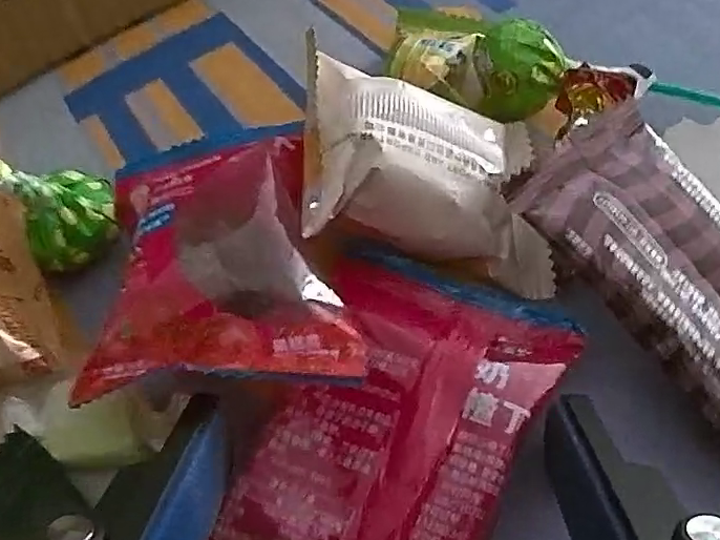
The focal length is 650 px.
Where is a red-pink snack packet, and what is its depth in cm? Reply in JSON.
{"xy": [357, 516], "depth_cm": 10.3}
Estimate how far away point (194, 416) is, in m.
0.105
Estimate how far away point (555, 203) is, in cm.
12.7
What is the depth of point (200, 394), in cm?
11.1
